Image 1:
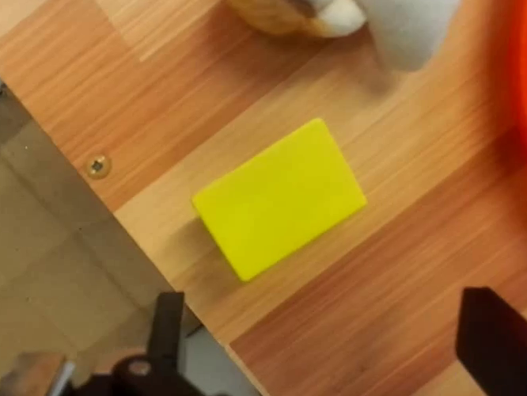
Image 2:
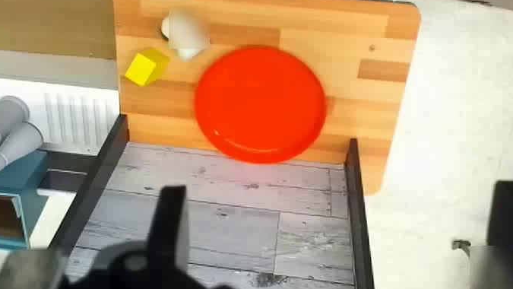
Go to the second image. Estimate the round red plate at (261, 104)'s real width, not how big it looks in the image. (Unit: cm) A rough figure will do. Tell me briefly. Probably around 18 cm.
